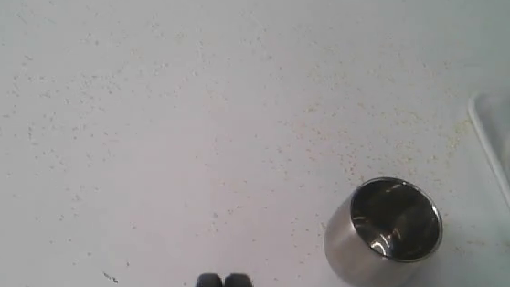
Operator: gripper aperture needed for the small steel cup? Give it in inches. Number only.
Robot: 3.5
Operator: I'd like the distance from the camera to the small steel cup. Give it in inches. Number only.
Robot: 14.8
